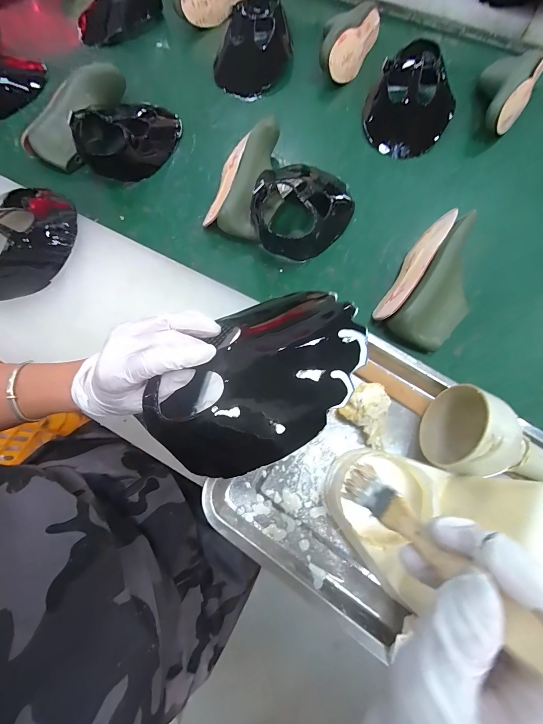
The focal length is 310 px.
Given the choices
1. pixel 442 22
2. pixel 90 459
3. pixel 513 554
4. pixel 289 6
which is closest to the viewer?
pixel 513 554

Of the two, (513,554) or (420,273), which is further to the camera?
(420,273)

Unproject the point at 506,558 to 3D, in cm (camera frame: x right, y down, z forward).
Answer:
(9.1, 7.6, 11.9)

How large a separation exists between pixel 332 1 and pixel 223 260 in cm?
72.7

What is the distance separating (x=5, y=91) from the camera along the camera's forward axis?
0.671 m

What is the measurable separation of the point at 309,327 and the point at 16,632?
271mm

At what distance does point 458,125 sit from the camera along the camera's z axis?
1.917 feet

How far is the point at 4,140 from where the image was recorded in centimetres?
66.8

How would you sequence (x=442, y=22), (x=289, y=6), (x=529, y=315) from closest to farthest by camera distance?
(x=529, y=315) → (x=442, y=22) → (x=289, y=6)

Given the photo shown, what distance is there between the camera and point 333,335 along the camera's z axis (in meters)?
0.257

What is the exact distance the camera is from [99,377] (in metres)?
0.229

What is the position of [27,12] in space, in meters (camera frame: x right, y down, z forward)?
(-0.681, -0.975, 0.854)

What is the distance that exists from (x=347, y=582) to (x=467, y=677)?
0.235 metres

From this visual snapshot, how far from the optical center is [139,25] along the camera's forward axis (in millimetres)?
709

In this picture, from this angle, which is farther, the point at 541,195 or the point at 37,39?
the point at 37,39

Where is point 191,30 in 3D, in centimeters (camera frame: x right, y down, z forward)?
(-18.8, -77.7, 71.9)

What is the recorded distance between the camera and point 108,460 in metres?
0.421

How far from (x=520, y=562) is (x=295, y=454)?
26.0 cm

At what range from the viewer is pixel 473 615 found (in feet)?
0.375

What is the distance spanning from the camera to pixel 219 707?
0.957 m

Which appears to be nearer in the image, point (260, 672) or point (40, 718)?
point (40, 718)

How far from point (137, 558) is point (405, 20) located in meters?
1.112

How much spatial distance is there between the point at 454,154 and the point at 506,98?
101 mm
